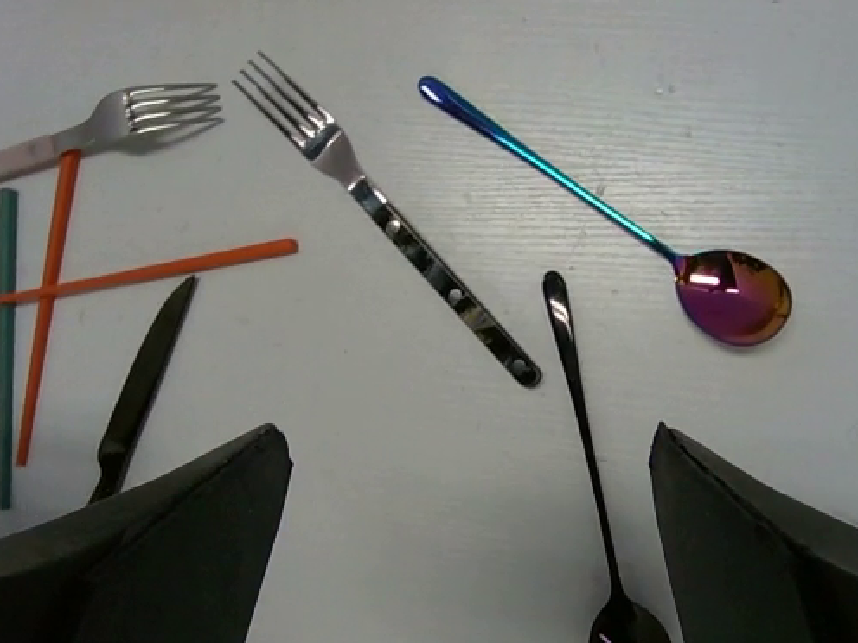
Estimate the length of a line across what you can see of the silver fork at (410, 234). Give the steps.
Physical size ≈ 22.1 cm
Opposite edges: (248, 64), (535, 364)
Size in pixels = √((535 - 248)² + (364 - 64)²) = 415 px
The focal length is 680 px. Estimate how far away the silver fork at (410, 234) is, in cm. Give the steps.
Depth = focal length · physical size / size in pixels = 680 · 22.1 / 415 = 36.2 cm
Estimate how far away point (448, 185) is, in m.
0.337
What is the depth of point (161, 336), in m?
0.371
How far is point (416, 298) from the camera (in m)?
0.342
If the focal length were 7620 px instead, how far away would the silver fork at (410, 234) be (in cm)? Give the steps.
Depth = focal length · physical size / size in pixels = 7620 · 22.1 / 415 = 405.8 cm
